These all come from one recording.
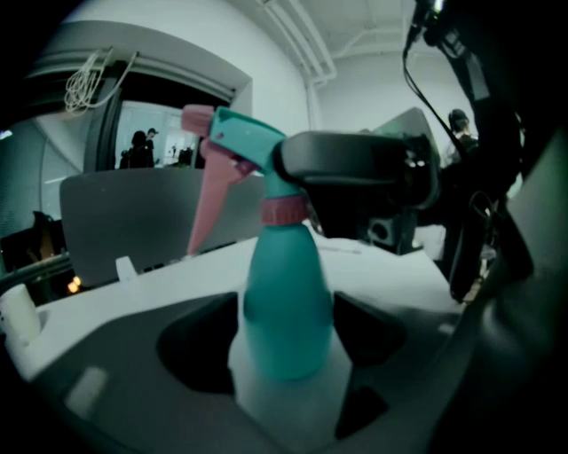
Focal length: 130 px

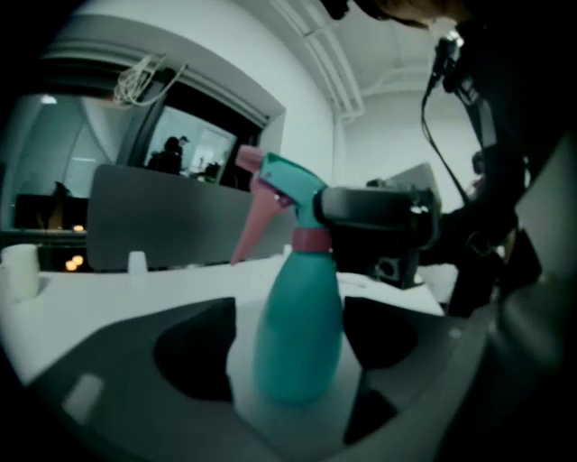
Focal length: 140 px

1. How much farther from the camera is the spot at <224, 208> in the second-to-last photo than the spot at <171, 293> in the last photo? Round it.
0.20 m
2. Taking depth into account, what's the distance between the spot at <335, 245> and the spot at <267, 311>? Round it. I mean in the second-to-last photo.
0.38 m
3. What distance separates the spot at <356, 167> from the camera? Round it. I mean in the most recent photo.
1.61 m
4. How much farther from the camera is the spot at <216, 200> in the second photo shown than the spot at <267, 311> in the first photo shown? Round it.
0.28 m
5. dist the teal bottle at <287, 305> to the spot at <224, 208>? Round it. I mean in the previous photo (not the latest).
0.39 m
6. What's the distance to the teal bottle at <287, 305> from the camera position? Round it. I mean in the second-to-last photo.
0.07 m
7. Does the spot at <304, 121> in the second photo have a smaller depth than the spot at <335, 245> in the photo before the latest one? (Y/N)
N
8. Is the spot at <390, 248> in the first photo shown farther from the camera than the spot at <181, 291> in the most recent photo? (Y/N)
N
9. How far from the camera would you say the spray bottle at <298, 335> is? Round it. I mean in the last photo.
0.07 m
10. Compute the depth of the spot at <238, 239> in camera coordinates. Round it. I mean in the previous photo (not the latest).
0.45 m
